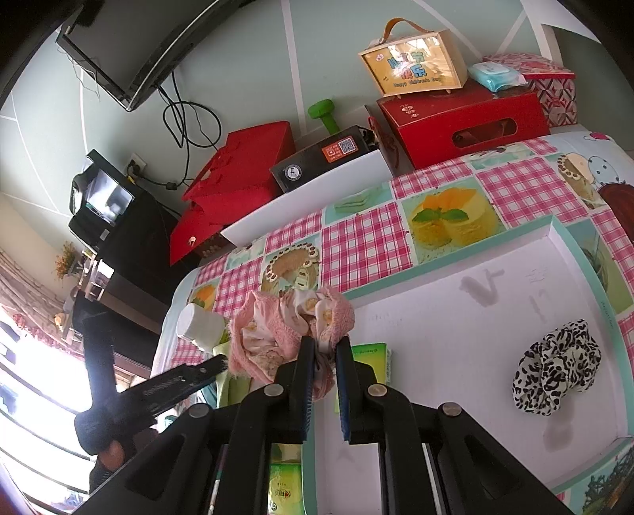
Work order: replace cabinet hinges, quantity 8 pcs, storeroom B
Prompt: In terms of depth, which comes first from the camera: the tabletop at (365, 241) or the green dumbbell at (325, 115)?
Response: The tabletop, I think.

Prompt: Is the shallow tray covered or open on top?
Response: Open on top

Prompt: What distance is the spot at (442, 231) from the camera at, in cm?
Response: Depth: 25.3 centimetres.

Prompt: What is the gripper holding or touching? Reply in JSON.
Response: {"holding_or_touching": "pink ruffled fabric item"}

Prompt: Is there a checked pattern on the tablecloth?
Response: Yes, the tablecloth has a checked pattern.

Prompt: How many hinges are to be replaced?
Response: The work order lists 8 pcs.

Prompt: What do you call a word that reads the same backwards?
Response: A palindrome

